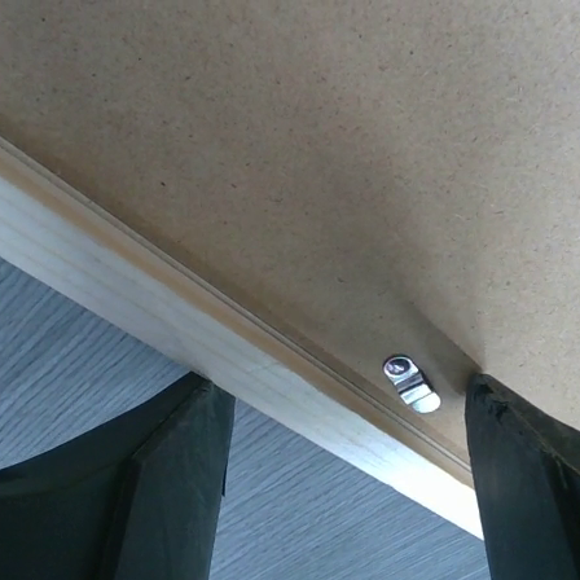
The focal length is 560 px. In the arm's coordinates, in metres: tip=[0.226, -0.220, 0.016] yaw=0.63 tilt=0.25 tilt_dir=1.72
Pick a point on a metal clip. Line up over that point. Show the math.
Metal clip: at (403, 374)
Where the gripper would land: (351, 381)
Offset right in the picture ≈ 0.013 m
Offset up in the picture ≈ 0.004 m
Picture right, in the arm's axes = (cos(yaw), sin(yaw)) = (cos(0.63), sin(0.63)) = (0.808, 0.589)
Picture up, in the arm's axes = (-sin(yaw), cos(yaw)) = (-0.589, 0.808)
Move = offset right * picture right + offset up * picture up = 0.013 * (0.808, 0.589) + 0.004 * (-0.589, 0.808) = (0.008, 0.011) m
New position = tip + move = (0.226, -0.220) + (0.008, 0.011) = (0.234, -0.209) m
Distance to move = sqrt(0.008^2 + 0.011^2) = 0.014 m
Lined up before the move (within 0.02 m)? 0.014 < 0.02, so yes
